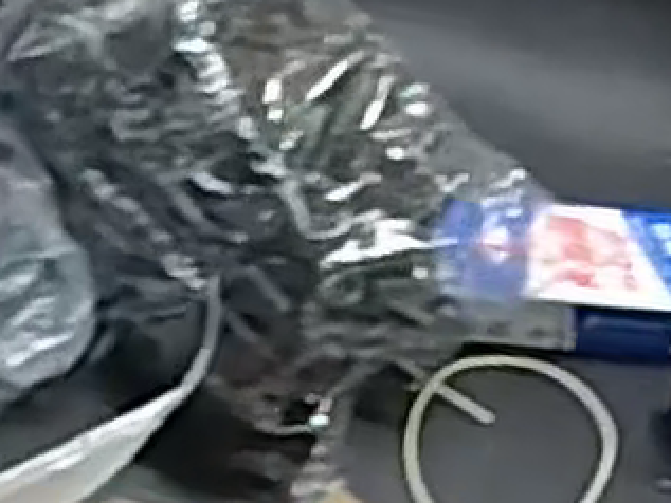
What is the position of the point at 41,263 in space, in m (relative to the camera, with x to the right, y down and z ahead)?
(-0.081, 0.003, 0.447)

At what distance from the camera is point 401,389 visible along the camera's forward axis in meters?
0.499

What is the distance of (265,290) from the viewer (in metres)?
0.441

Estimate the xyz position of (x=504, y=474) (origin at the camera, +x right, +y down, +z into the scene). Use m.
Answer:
(0.048, 0.065, 0.491)

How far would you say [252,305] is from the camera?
441 mm

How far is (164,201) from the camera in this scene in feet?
1.475

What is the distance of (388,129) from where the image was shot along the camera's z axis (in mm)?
478

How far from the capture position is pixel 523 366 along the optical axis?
1.690 ft

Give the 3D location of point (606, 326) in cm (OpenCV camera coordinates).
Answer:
(8.2, 2.3, 52.1)

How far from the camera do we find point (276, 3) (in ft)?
1.700

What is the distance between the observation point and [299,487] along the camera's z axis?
0.470 metres

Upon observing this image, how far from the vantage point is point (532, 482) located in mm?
492
